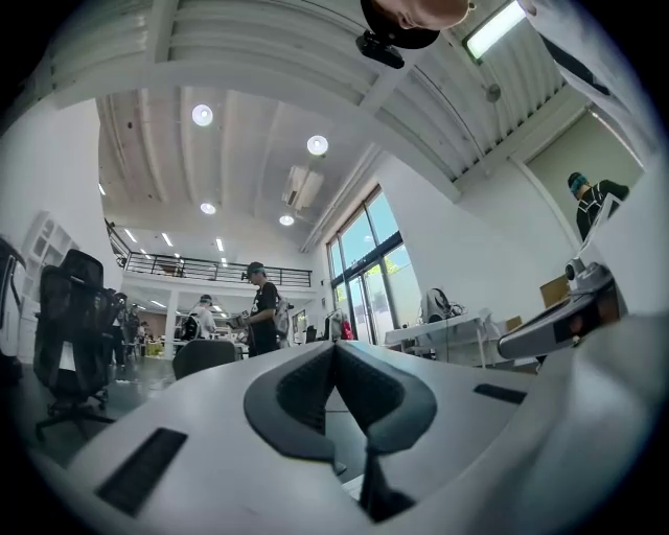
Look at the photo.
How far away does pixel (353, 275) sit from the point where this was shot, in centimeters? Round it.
470 centimeters
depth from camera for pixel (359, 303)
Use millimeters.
4380 millimeters
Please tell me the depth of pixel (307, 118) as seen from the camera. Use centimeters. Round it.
327 centimeters
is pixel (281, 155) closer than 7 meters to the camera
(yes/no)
Yes
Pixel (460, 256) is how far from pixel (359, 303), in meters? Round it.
2.93 meters
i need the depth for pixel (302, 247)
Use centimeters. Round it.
674 centimeters
